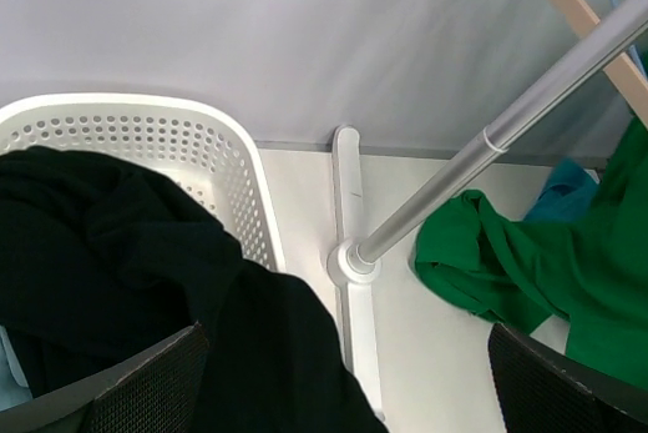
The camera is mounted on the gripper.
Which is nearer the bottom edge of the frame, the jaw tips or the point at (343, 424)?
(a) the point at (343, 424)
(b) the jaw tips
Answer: a
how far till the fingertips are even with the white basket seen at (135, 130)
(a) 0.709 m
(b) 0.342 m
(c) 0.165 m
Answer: b
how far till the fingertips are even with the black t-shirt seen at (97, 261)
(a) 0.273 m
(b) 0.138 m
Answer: b
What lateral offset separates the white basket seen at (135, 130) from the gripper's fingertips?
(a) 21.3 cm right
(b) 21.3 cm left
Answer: b
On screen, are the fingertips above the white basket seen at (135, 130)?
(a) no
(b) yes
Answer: a
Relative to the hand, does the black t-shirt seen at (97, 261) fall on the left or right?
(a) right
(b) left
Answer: b
